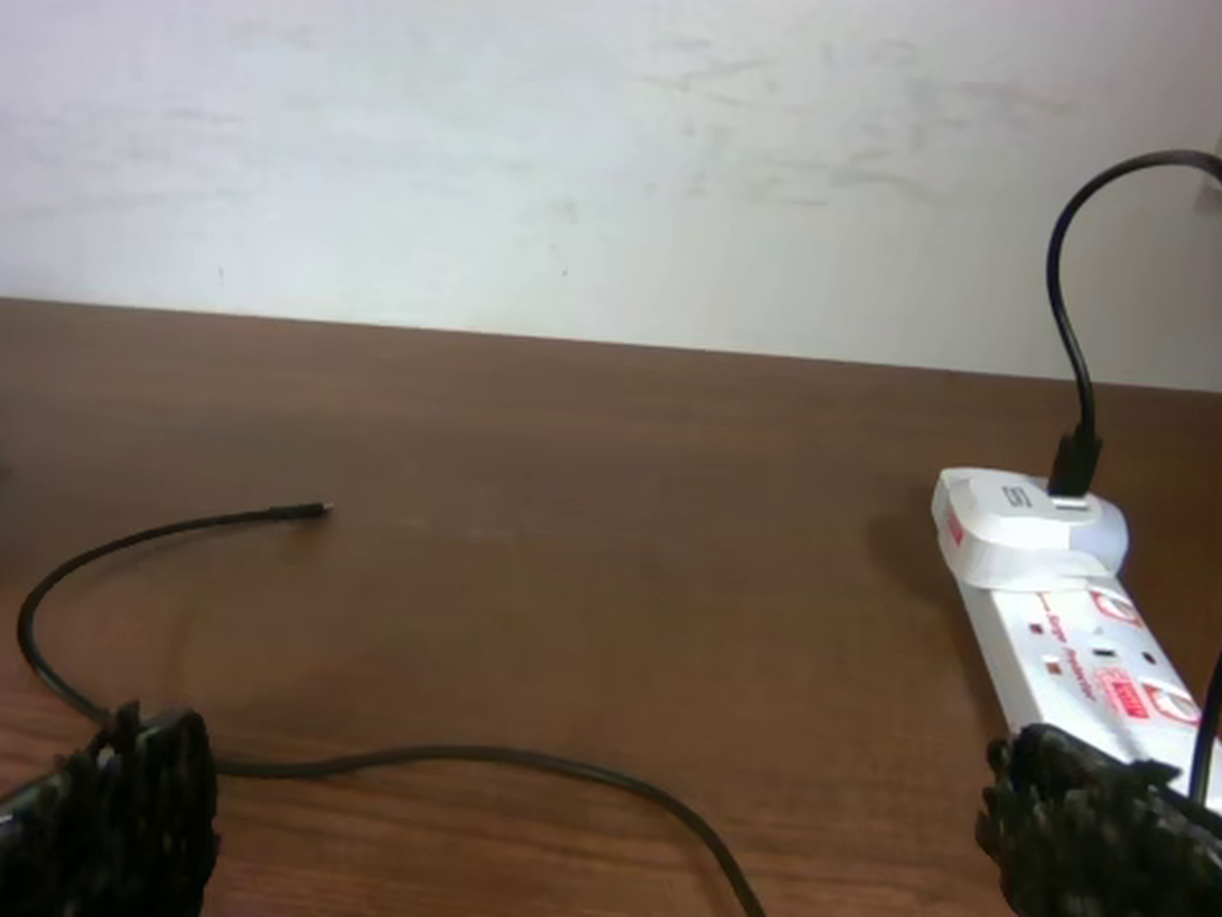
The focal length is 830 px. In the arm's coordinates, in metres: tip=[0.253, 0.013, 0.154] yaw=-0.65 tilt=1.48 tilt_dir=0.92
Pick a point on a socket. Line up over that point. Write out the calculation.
Socket: pixel (1083, 635)
Going straight down, the gripper lands: below the image
Gap right in the image ≈ 0.188 m
Gap up in the image ≈ 0.183 m
Image right, in the arm's axes = (cos(yaw), sin(yaw)) = (cos(-0.65), sin(-0.65)) = (0.796, -0.605)
Image up, in the arm's axes = (-sin(yaw), cos(yaw)) = (0.605, 0.796)
Move = gap right × image right + gap up × image up = 0.188 × (0.796, -0.605) + 0.183 × (0.605, 0.796) = (0.260, 0.032) m
New position = tip + move = (0.253, 0.013) + (0.260, 0.032) = (0.513, 0.045) m
Length of the move = √(0.260² + 0.032²) = 0.262 m
Already lined up (within 0.02 m)? 0.262 ≥ 0.02, so no
